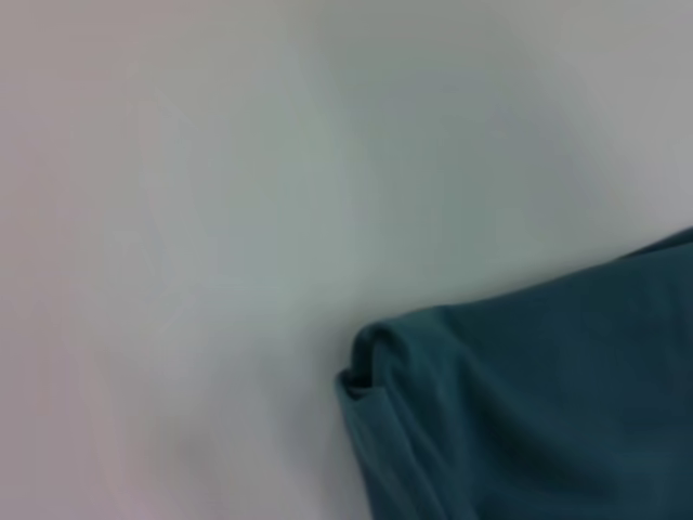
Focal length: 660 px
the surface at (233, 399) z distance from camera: 241 millimetres
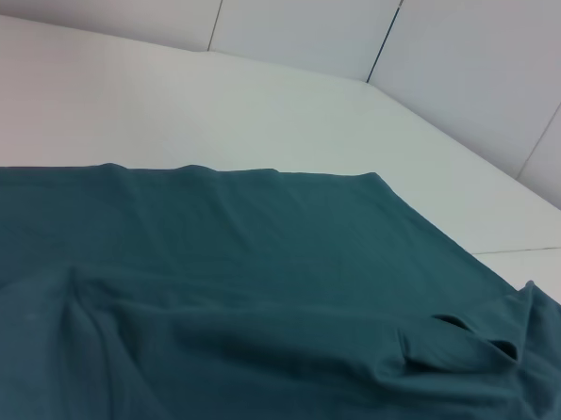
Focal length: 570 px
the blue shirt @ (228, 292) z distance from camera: 420 millimetres
